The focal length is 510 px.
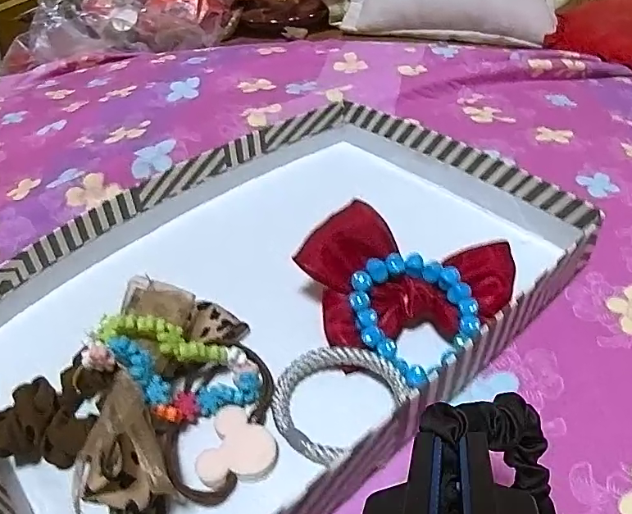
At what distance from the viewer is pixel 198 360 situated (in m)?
0.221

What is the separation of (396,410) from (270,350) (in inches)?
3.61

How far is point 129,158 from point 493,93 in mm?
382

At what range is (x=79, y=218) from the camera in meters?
0.294

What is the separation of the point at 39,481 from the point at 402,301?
19.8 centimetres

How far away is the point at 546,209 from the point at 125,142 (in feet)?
1.291

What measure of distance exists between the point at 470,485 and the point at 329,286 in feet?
0.548

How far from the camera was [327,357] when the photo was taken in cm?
22.7

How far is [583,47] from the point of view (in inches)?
28.52

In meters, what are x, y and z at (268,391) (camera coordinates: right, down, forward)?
(-0.023, 0.059, 0.222)

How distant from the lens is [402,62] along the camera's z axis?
1.912 feet

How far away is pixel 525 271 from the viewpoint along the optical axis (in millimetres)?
277

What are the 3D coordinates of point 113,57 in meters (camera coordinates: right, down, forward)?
(-0.361, -0.337, 0.766)

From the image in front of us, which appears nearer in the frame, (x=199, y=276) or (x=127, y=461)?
(x=127, y=461)

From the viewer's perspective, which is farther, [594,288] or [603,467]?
[594,288]

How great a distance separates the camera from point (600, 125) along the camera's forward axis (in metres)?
0.463

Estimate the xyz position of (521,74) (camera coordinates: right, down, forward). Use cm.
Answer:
(23.4, -22.8, 54.6)

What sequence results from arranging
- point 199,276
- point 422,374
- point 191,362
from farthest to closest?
point 199,276 → point 191,362 → point 422,374

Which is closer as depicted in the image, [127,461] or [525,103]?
[127,461]

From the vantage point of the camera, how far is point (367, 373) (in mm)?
228

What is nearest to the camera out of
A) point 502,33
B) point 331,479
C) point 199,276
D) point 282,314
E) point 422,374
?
point 331,479

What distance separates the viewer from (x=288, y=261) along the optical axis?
0.976 feet

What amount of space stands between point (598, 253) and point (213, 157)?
10.55 inches
